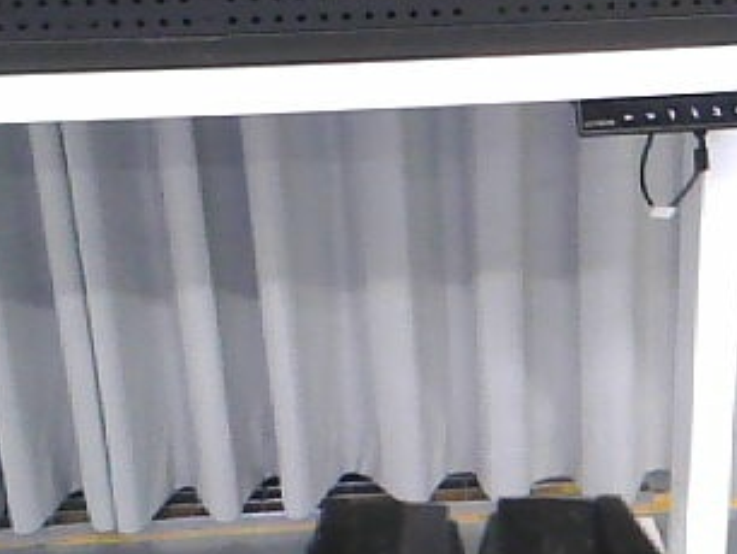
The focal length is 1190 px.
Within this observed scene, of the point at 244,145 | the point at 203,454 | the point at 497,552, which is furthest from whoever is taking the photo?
the point at 203,454

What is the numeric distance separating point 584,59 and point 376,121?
28.75 inches

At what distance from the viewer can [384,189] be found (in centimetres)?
161.4

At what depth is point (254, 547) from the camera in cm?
178.5

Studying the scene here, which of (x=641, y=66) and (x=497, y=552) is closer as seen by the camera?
(x=497, y=552)

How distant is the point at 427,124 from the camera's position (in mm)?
1604

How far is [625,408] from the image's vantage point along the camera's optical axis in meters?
1.735

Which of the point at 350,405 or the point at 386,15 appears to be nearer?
the point at 386,15

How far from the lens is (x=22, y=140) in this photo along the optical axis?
1601 mm

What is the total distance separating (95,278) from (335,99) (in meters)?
0.879

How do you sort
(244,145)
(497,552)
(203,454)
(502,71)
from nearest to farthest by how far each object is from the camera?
(497,552)
(502,71)
(244,145)
(203,454)

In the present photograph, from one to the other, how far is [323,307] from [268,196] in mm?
201

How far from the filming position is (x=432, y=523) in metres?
0.109

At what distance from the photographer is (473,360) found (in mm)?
1751

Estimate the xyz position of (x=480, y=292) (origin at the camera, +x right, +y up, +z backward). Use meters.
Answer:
(0.159, -0.023, -1.684)

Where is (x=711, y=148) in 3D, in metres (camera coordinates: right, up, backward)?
(0.327, 0.123, -1.113)

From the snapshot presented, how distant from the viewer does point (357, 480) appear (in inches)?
71.75

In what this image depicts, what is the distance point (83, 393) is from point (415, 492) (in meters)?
0.491

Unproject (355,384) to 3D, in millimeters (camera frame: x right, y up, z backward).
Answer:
(-19, -160, -1780)

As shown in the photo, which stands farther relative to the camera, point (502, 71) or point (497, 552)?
point (502, 71)

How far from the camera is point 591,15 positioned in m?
0.853

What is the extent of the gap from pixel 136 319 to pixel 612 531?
1.635m

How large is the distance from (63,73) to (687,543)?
83.6 cm
